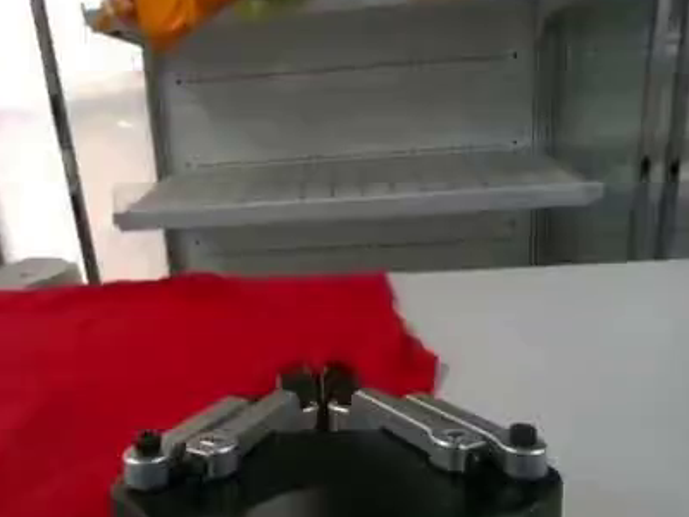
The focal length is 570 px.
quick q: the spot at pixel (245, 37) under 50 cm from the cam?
No.
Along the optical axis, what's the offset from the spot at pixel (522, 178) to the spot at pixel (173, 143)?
26.5 cm.
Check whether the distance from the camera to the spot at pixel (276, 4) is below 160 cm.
Yes.
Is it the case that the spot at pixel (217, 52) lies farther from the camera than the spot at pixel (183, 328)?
Yes.
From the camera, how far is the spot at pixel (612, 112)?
104.2 cm.
